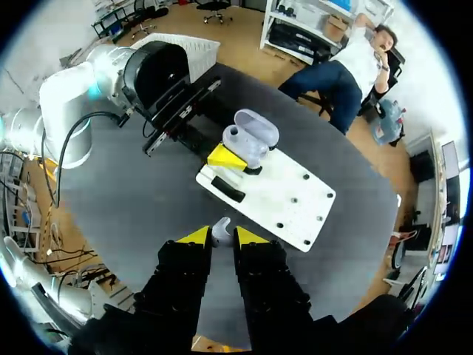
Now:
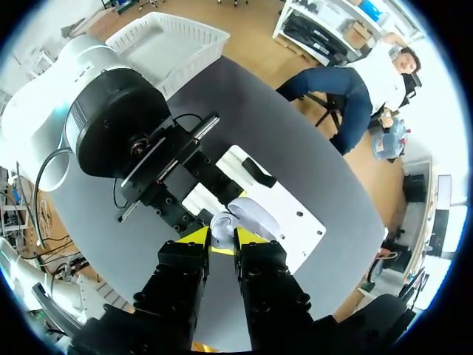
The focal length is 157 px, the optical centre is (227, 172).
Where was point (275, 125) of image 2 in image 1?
[268, 107]
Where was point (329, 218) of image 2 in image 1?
[337, 182]
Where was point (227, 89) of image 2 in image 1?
[224, 86]
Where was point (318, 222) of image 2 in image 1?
[326, 185]
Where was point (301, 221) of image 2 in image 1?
[309, 184]
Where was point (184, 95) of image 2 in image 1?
hidden
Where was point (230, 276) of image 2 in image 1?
hidden
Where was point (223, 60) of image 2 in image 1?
[218, 66]
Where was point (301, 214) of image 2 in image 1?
[308, 177]
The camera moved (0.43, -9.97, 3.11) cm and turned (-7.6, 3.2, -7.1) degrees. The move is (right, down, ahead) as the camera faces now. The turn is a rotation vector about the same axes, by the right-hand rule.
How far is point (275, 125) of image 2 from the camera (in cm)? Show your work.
Same point in image 1: (268, 107)
Lens distortion: too large to triangulate
Estimated depth ≈ 32.5 cm
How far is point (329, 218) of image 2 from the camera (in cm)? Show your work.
Same point in image 1: (337, 182)
Lens distortion: too large to triangulate
Estimated depth ≈ 31.6 cm
